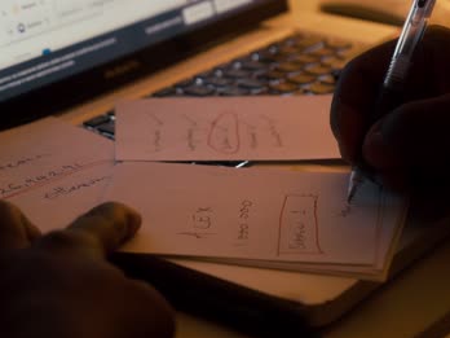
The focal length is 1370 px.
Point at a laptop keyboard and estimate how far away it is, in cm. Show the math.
Pixel: (261, 74)
Endpoints: (83, 123), (354, 48)
Span in the image = √((354 - 83)² + (123 - 48)²) = 281 px
Actual span ≈ 20.0 cm
Distance from the camera = focal length × actual span / span in the image = 1370 × 20.0 / 281 = 97.5 cm
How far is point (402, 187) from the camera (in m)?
0.771
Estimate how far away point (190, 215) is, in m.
0.756
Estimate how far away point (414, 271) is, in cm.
73.6
